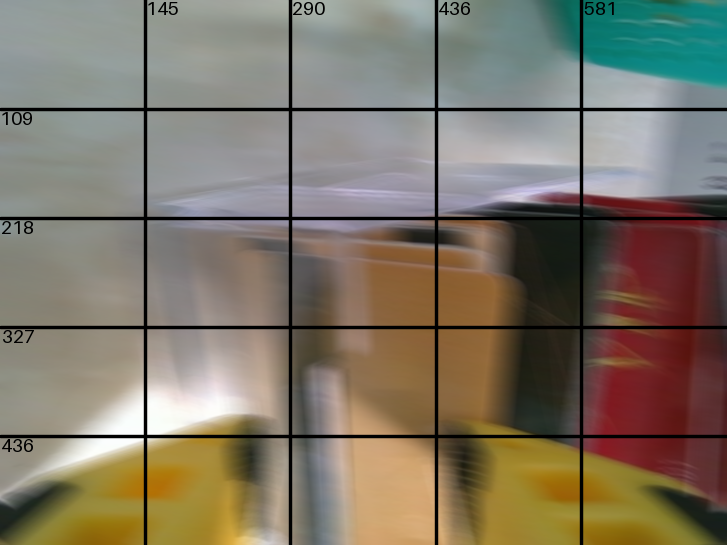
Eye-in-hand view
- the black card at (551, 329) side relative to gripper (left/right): Right.
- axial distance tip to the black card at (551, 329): 0.6 inches.
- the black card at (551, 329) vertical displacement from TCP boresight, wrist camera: Up: 0.7 inches.
